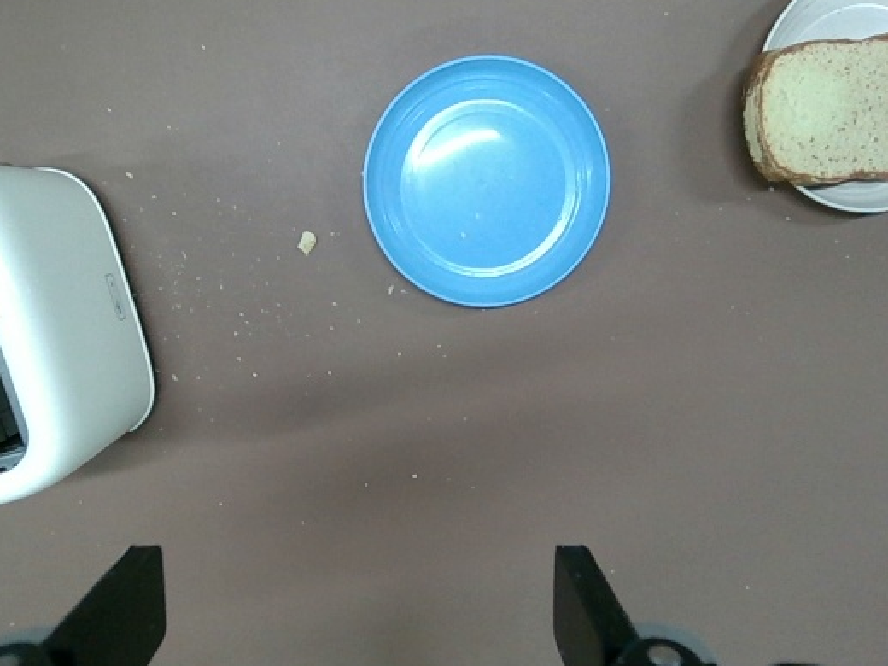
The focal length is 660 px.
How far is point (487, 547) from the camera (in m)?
0.598
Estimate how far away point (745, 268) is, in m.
0.564
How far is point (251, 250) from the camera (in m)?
0.559
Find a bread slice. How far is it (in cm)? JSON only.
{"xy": [825, 101], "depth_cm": 51.0}
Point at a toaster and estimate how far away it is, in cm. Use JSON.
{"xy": [0, 258], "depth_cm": 40.3}
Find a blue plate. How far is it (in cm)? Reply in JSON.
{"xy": [487, 166], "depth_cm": 54.1}
